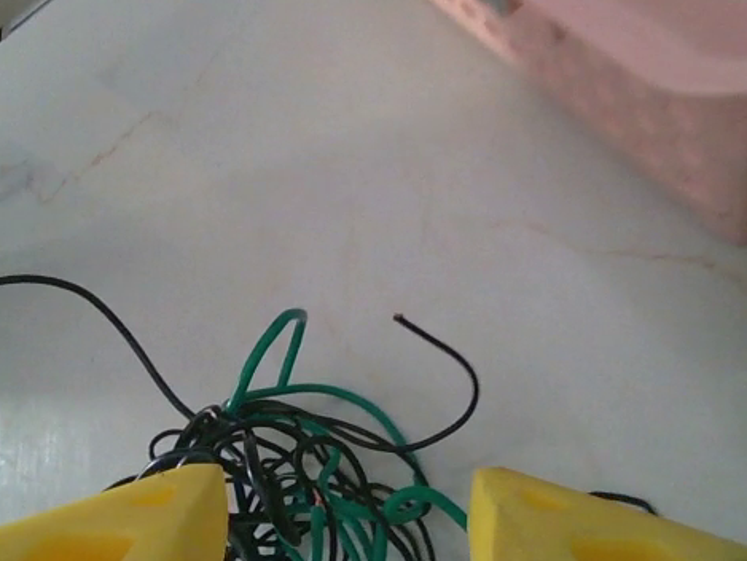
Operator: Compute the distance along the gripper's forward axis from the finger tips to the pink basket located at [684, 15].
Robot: 5.9 inches.
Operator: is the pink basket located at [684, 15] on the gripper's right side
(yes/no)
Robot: Yes.
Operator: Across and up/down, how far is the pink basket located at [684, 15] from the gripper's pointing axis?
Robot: Right: 4.3 inches; up: 2.2 inches.
